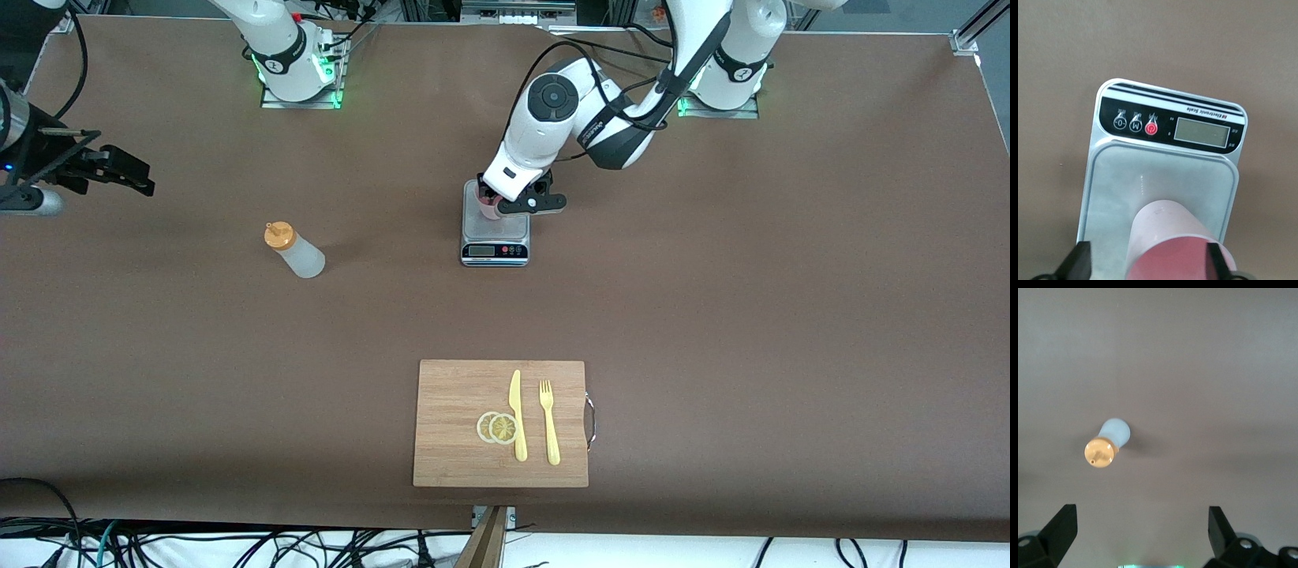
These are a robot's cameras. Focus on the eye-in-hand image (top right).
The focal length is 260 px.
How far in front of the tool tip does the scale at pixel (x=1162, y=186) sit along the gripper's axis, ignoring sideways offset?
8.2cm
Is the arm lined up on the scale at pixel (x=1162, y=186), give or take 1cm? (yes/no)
No
